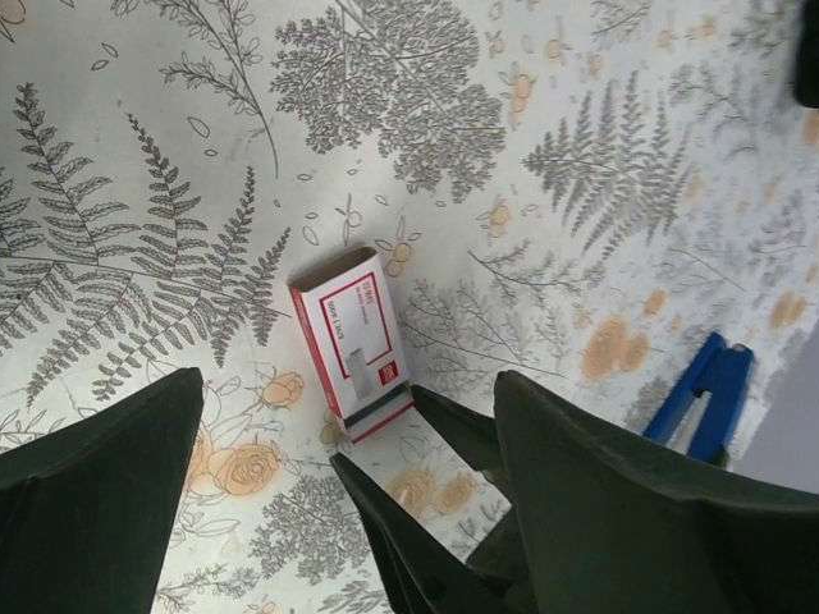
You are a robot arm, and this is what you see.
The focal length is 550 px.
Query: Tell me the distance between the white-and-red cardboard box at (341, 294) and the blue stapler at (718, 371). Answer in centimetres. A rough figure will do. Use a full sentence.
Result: distance from the white-and-red cardboard box at (341, 294) to the blue stapler at (718, 371) is roughly 37 centimetres
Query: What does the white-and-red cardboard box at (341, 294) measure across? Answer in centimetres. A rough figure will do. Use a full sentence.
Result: Measured across, the white-and-red cardboard box at (341, 294) comes to 4 centimetres.
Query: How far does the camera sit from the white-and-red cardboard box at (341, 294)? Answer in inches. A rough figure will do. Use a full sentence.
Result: The white-and-red cardboard box at (341, 294) appears at a camera distance of 9 inches.
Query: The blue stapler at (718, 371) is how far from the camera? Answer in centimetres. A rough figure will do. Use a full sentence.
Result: The blue stapler at (718, 371) lies at roughly 44 centimetres from the camera.
